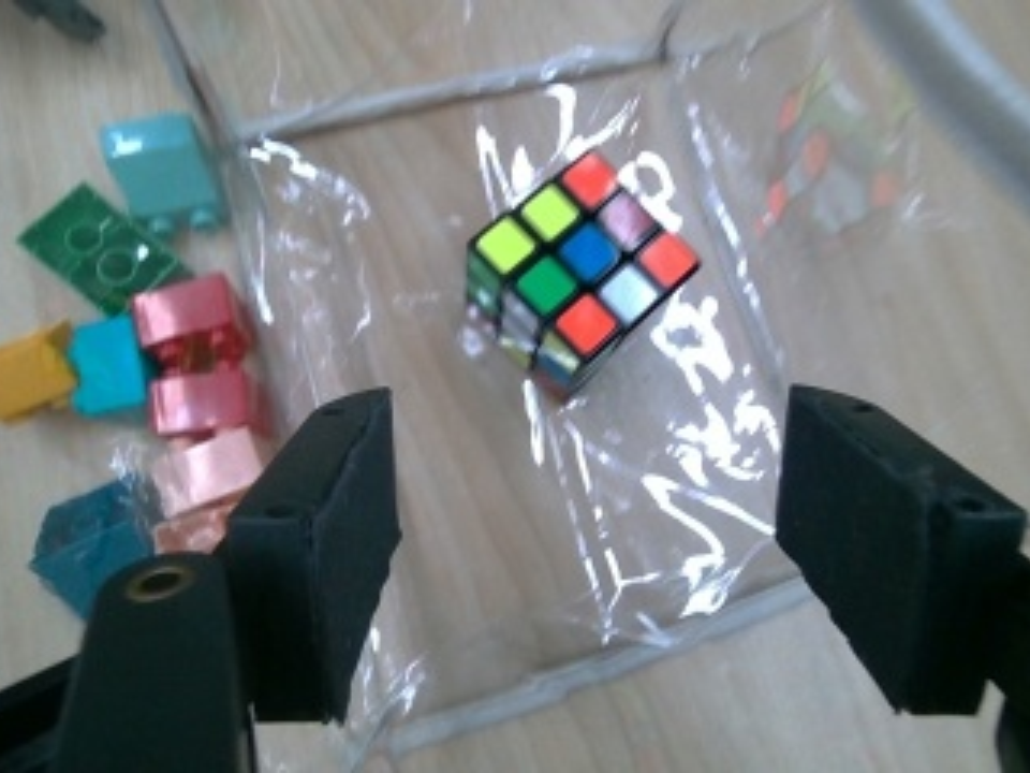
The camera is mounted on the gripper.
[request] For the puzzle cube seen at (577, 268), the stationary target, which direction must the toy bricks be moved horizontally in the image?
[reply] Right
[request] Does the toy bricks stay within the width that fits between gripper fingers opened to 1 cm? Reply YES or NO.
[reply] NO
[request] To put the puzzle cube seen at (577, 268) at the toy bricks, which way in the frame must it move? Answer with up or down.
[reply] Down
